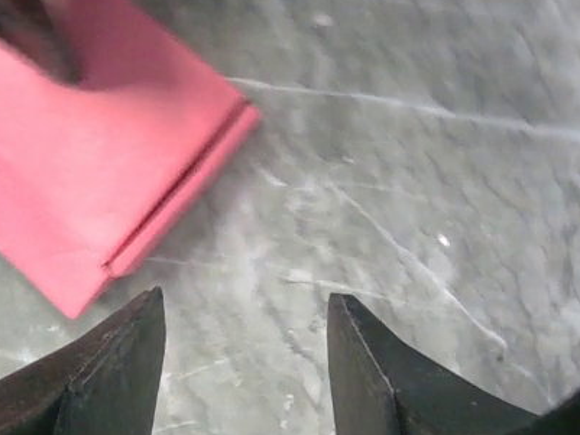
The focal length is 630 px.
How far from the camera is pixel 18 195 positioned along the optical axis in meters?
0.233

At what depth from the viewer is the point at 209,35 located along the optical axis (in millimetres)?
254

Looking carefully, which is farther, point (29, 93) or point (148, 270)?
point (148, 270)

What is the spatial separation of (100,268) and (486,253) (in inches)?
5.78

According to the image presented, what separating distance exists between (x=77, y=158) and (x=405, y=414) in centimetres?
18.8

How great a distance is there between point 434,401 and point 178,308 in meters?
0.184

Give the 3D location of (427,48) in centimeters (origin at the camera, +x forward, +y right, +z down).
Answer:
(24.7, 5.3, -6.6)

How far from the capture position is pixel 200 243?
253mm

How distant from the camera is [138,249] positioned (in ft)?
0.752

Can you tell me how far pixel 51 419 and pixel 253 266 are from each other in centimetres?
17.6

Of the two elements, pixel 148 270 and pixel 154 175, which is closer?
pixel 154 175

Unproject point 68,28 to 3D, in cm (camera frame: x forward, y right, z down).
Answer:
(23.2, -8.3, -7.1)

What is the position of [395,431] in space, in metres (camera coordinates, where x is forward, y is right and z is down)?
(0.073, 0.012, 0.025)

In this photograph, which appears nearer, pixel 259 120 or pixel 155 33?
pixel 155 33

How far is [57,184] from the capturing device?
9.14 inches

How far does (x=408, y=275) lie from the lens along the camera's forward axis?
0.809 feet

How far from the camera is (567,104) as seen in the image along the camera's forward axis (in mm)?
243

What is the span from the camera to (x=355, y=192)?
249 millimetres

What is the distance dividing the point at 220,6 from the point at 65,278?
0.123 metres

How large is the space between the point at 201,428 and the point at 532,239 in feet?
0.495

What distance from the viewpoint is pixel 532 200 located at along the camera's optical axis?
0.243m
